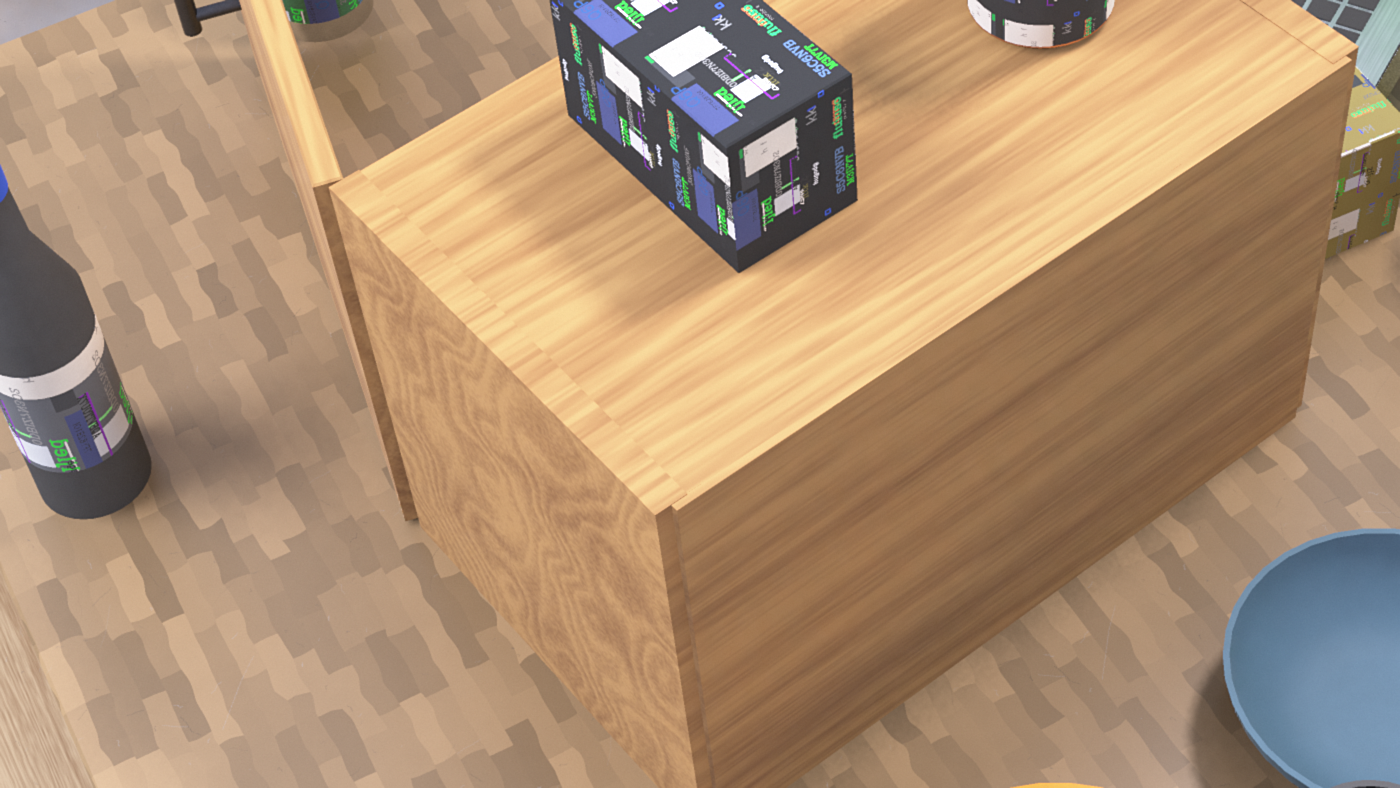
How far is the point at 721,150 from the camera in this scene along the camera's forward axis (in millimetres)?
1028

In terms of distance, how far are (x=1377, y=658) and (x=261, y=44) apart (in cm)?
61.4

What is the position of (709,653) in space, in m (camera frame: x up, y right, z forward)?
(-0.109, 0.004, 1.088)

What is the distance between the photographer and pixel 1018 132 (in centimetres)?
112.0

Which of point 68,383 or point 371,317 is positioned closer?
point 371,317

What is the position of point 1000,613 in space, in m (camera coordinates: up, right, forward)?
(-0.106, 0.144, 1.243)

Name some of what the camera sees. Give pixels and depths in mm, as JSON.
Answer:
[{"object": "box", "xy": [714, 114], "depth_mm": 1034}]

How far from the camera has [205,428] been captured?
54.22 inches

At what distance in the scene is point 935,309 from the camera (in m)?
1.060

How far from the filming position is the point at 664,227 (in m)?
1.101

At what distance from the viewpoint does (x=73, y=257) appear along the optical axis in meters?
1.465

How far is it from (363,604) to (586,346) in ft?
0.958

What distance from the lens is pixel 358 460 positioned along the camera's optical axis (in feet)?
4.445

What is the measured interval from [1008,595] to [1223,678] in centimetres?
10.9

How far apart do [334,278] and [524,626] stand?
192 millimetres

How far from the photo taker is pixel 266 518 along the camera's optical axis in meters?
1.335

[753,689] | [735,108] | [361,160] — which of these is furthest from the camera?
[361,160]

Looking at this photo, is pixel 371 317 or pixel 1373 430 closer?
pixel 371 317
